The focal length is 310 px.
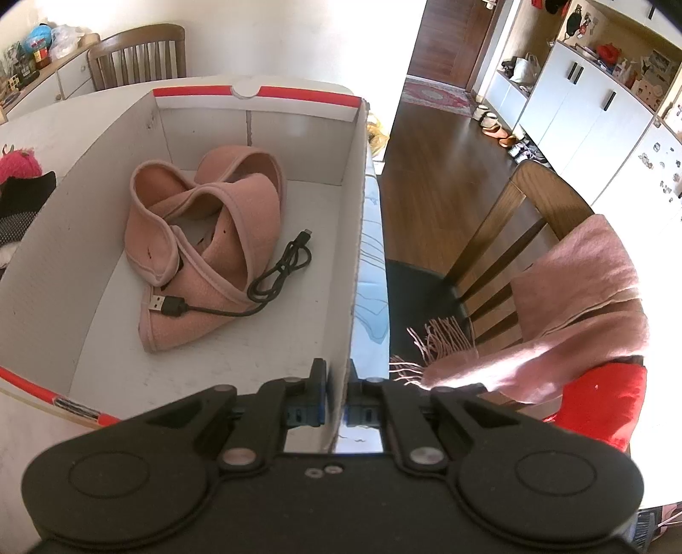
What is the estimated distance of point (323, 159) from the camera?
29.7 centimetres

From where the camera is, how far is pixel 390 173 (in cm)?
153.5

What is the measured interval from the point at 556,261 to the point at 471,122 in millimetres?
2265

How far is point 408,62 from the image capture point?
97.9 centimetres

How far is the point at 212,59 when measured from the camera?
3.046ft

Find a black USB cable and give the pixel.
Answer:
[273, 283]

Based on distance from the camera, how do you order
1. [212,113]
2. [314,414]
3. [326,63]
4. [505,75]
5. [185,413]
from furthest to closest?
1. [505,75]
2. [326,63]
3. [212,113]
4. [314,414]
5. [185,413]

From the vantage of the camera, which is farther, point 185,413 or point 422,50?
point 422,50

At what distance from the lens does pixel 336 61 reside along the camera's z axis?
989 mm

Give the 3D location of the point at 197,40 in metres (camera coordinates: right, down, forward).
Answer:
(-0.517, -0.957, 0.846)

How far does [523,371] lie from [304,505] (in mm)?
465

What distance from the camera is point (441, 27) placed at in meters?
1.89

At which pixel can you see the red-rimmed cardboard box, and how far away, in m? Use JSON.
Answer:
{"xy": [256, 91], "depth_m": 0.235}

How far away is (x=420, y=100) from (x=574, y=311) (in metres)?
2.35

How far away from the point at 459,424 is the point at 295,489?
0.130 feet

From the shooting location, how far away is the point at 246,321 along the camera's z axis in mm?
233

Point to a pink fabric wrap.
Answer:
[205, 230]

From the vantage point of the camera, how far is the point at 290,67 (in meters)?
1.01

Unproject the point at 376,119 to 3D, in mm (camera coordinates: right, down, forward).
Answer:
(186, -740, 1220)

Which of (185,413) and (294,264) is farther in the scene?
(294,264)
